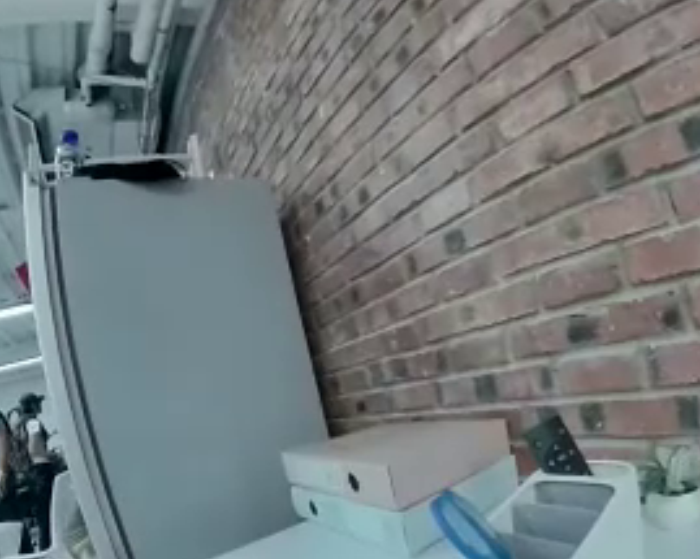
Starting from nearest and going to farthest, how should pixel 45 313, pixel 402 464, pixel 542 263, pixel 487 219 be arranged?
pixel 402 464 → pixel 542 263 → pixel 487 219 → pixel 45 313

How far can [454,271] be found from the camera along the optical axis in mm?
642

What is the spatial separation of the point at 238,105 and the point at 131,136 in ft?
3.856

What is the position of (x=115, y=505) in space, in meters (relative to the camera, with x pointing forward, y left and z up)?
(0.585, 0.450, -0.391)

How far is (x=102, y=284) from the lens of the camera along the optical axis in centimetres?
72.9

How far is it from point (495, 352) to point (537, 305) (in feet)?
0.335

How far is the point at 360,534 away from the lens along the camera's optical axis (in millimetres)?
458

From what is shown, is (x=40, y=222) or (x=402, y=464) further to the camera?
(x=40, y=222)

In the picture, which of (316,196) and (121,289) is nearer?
(121,289)

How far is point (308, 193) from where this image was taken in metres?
1.018

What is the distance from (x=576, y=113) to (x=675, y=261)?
21.7cm

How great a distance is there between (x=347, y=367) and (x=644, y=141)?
0.722m

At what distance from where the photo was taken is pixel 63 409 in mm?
601

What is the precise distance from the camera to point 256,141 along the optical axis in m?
1.272

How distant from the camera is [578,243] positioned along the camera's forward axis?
0.468 meters

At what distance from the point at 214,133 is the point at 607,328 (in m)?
1.611

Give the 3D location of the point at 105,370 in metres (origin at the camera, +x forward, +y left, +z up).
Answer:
(0.673, 0.469, -0.148)

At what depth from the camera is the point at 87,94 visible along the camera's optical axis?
6.008ft

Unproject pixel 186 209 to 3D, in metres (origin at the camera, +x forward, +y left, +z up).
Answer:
(0.882, 0.362, 0.169)

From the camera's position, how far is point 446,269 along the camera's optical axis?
656 mm

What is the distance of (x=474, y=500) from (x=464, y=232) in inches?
15.91

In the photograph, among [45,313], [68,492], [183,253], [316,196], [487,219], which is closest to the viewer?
[487,219]

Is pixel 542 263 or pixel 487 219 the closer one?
pixel 542 263
